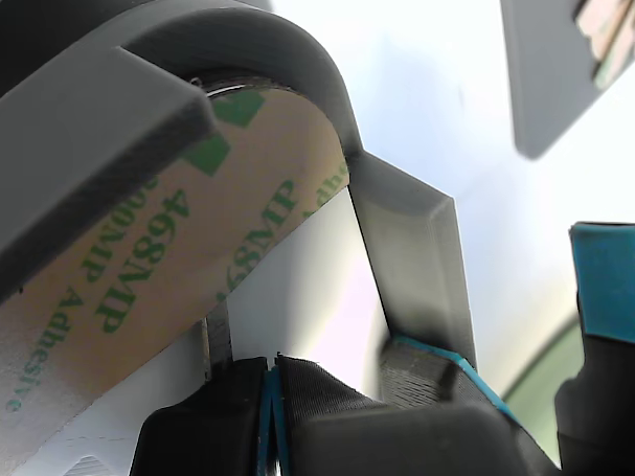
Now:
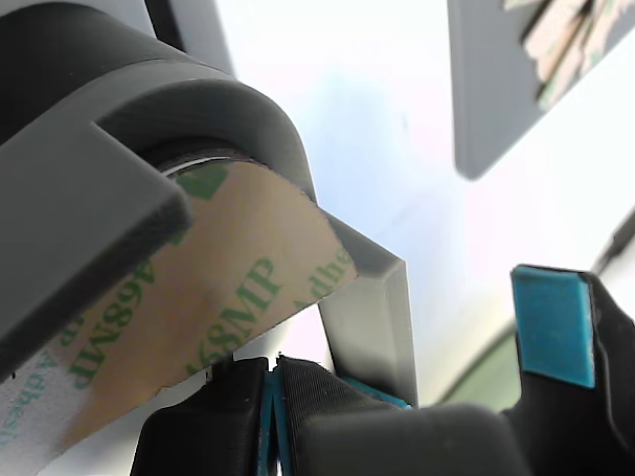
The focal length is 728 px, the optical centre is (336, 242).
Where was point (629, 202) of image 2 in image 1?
out of view
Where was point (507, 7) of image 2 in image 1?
out of view
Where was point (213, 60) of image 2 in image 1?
hidden
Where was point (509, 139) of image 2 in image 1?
[568, 118]
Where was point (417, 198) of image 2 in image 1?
[478, 177]
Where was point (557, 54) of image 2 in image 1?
[610, 33]
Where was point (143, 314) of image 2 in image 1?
[177, 250]
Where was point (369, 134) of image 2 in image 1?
[426, 109]
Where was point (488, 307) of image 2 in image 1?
[553, 292]
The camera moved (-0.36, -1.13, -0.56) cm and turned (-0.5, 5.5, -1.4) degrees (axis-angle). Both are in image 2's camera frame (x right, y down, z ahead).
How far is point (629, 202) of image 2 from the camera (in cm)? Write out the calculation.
Same point in image 1: out of view, so can't triangulate
Estimated depth ≈ 66.0 cm
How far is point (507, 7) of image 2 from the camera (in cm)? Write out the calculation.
Same point in image 1: out of view, so can't triangulate
Estimated depth ≈ 32.3 cm
